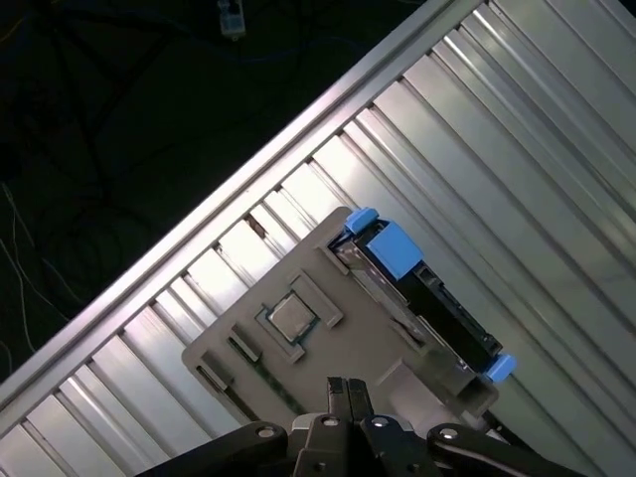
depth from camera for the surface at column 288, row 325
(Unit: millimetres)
I'd say 351 millimetres.
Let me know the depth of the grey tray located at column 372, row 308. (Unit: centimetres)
36.2 centimetres.
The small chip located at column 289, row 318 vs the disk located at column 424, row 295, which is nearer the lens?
The disk, by the look of it.
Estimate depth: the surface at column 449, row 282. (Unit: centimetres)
37.5 centimetres or so.
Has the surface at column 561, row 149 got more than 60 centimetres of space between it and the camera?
No
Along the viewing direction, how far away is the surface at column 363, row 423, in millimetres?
I'd say 111 millimetres.
